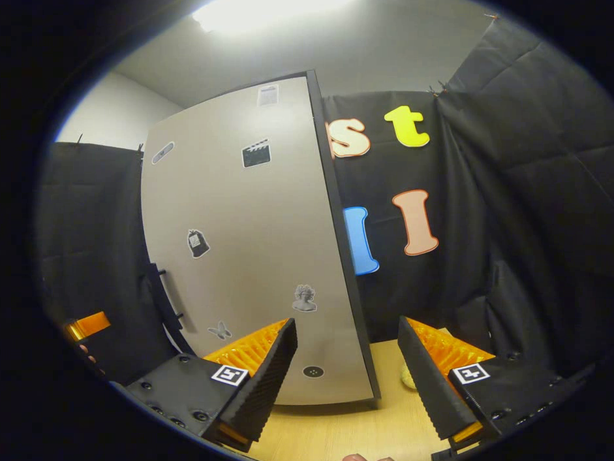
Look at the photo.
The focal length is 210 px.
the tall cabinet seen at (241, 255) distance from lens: 10.9 in
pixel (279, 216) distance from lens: 10.3 in
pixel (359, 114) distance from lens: 21.8 in
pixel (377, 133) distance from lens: 21.8 in
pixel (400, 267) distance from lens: 23.7 in
